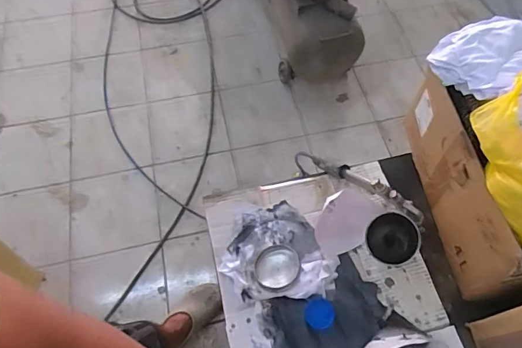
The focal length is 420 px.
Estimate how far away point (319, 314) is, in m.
0.659
